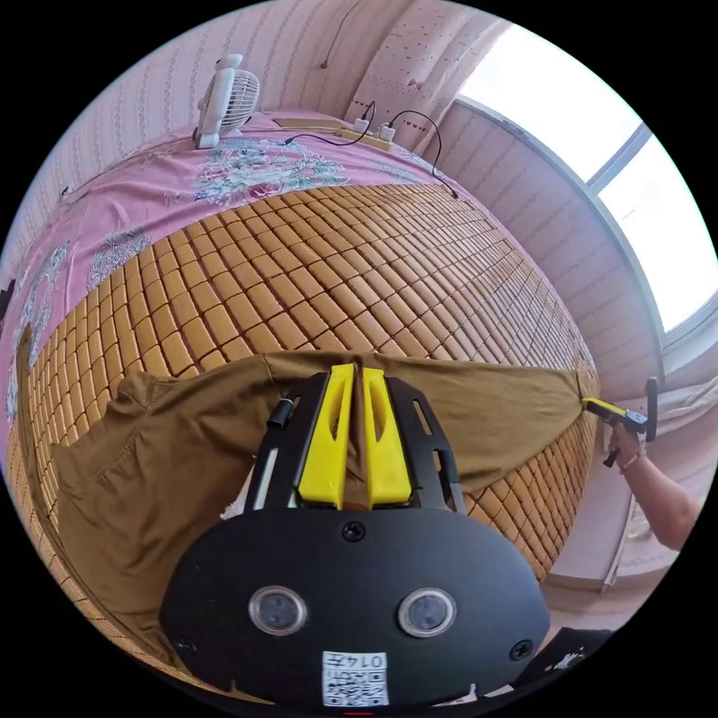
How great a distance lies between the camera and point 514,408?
249 mm

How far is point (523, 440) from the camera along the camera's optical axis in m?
0.233

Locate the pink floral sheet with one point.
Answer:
[134,186]

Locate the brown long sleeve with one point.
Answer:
(172, 464)

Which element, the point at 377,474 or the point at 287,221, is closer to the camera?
the point at 377,474

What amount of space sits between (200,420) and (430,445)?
0.170 m

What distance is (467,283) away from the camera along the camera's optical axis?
29.8 centimetres

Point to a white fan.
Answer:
[224,101]

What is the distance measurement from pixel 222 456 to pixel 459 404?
23.9 centimetres

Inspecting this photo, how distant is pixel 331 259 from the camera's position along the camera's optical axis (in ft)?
0.748

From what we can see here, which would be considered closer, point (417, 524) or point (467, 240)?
point (417, 524)

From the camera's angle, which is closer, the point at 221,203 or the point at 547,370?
the point at 221,203

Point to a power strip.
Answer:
(366, 137)

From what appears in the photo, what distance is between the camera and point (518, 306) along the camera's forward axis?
0.348m

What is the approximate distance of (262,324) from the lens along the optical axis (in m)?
0.179

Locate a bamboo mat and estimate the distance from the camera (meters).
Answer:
(321, 268), 0.219 meters

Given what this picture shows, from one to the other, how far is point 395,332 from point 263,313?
13.5cm

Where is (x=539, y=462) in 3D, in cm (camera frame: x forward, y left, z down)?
(23.4, -27.2, 14.7)

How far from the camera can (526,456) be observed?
22.0cm

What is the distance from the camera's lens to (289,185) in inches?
10.43

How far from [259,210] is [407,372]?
11.55 inches

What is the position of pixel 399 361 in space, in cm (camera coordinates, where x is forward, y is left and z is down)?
(20.9, -3.8, -0.5)
